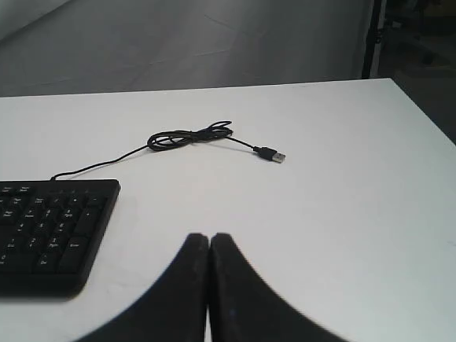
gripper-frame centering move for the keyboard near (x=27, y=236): 16.0 centimeters left, then 10.5 centimeters down
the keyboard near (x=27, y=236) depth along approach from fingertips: 21.4 centimeters
